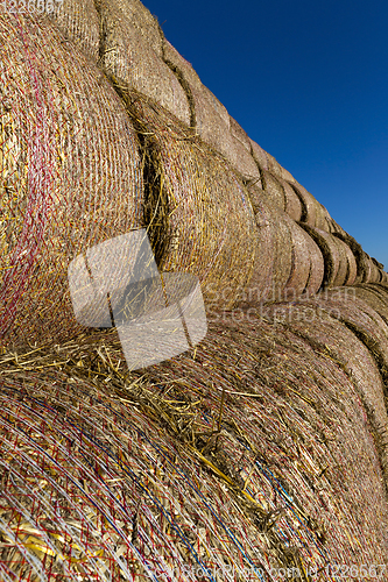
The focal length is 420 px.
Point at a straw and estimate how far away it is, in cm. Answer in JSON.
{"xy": [195, 205], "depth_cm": 221.9}
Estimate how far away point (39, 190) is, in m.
1.574
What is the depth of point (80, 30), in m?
2.449
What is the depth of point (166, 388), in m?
1.622
